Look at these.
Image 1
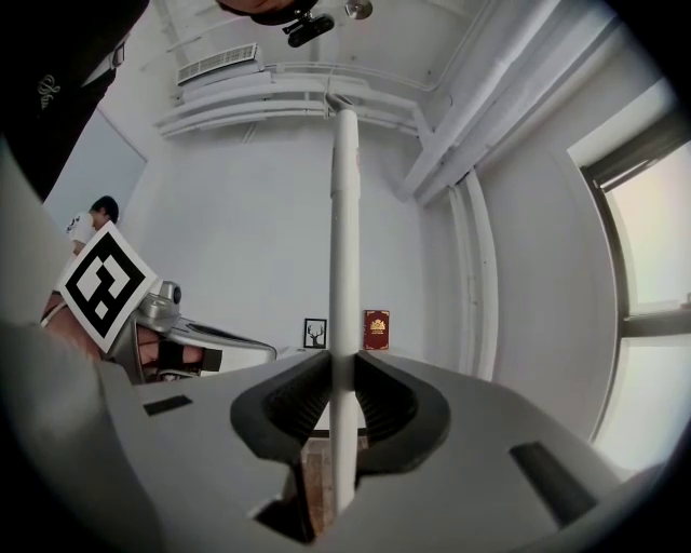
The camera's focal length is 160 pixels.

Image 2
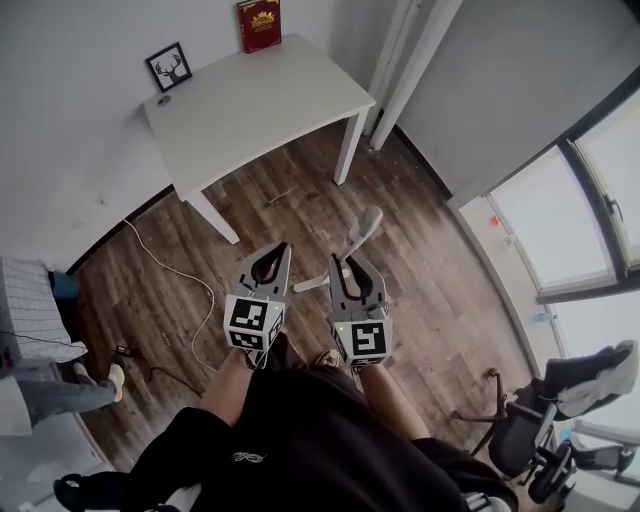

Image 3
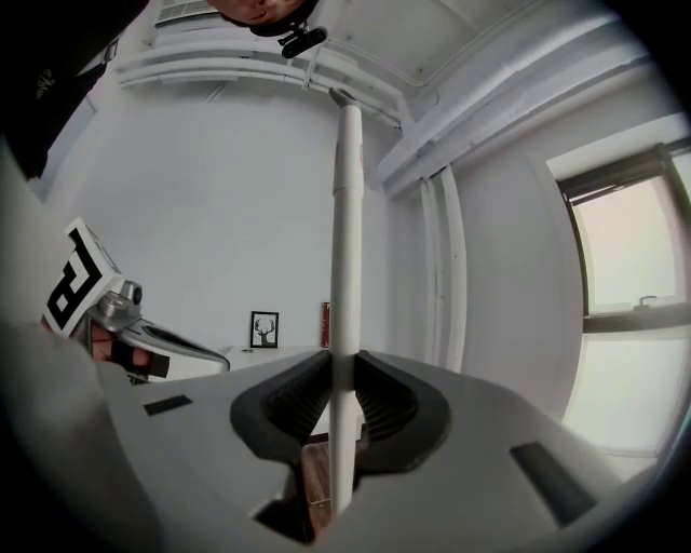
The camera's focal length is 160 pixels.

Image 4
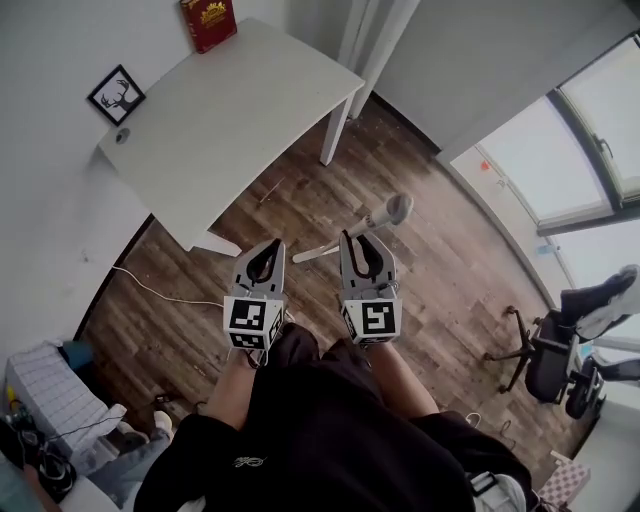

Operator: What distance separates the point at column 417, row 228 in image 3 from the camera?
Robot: 1.361m
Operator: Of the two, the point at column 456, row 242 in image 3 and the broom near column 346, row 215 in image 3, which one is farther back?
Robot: the point at column 456, row 242 in image 3
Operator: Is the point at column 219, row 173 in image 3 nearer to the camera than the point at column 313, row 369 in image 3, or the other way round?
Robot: the point at column 313, row 369 in image 3
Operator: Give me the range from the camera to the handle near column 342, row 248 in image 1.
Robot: 0.106m
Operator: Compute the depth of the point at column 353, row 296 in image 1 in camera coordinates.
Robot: 0.104m
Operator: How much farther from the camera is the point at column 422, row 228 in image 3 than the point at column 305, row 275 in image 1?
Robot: 0.176m
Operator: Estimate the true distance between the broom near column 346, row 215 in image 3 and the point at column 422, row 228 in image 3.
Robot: 1.407m
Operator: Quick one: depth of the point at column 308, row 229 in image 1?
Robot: 1.180m
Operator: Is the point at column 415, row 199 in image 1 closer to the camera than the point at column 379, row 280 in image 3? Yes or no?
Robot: no
